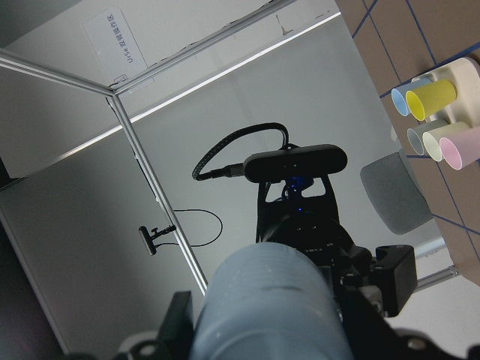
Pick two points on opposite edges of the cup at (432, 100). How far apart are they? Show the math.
True size: about 6.4 cm
Edges: (427, 84), (436, 111)
Size in pixels = sqrt((436 - 427)^2 + (111 - 84)^2) = 28 px
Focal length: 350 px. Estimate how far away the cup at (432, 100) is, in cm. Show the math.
Distance = focal length * true size / size in pixels = 350 * 6.4 / 28 = 80.0 cm
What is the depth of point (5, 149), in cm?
268.2
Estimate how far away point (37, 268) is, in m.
2.752
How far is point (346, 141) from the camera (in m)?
2.391
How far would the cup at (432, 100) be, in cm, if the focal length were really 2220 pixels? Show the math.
Distance = focal length * true size / size in pixels = 2220 * 6.4 / 28 = 507.4 cm
